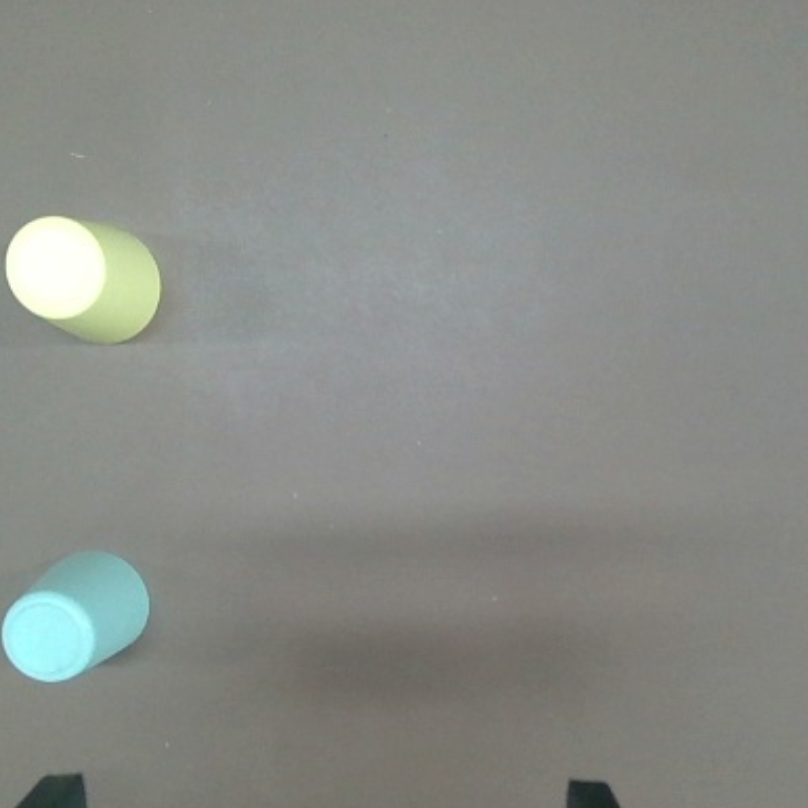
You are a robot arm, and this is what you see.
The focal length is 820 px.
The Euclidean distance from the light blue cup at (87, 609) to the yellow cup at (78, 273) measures 195 mm.
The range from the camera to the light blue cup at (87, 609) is 484 mm.
